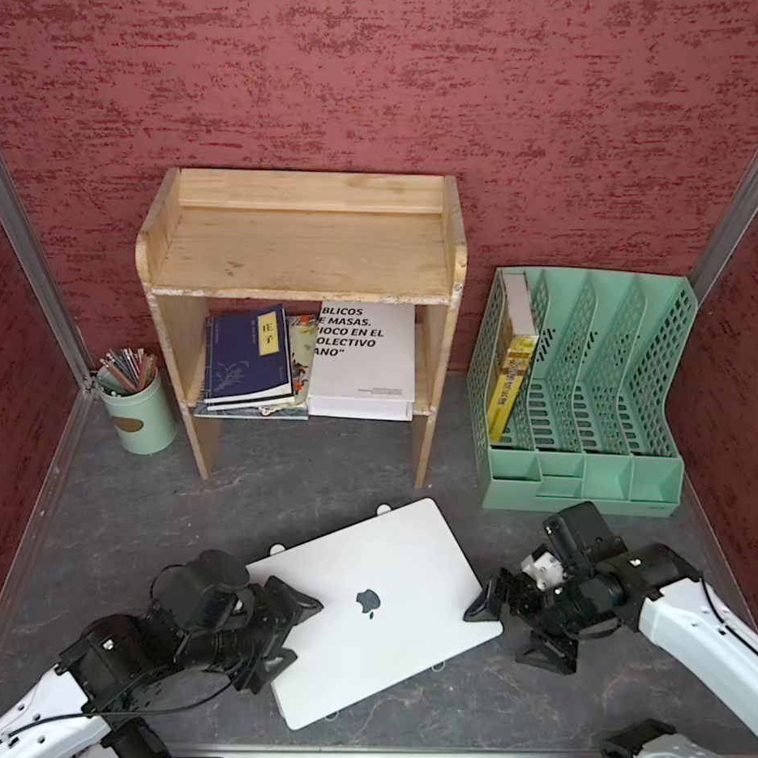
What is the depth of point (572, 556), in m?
0.671
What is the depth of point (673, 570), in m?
0.574
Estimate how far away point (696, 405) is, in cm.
110.5
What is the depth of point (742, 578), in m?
1.000
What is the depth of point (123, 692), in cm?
49.4
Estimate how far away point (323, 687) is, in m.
0.732
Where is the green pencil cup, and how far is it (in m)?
(151, 430), 1.066 m
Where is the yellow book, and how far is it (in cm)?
(501, 411), 104.8 cm
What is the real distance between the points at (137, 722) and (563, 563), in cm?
53.4
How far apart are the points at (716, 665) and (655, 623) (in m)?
0.059
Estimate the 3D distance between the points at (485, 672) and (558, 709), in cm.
10.8
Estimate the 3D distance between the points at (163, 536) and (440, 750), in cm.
54.1
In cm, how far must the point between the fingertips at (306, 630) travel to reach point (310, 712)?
9.7
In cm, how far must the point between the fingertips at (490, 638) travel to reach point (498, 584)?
10.2
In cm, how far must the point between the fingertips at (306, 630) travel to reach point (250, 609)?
10.3
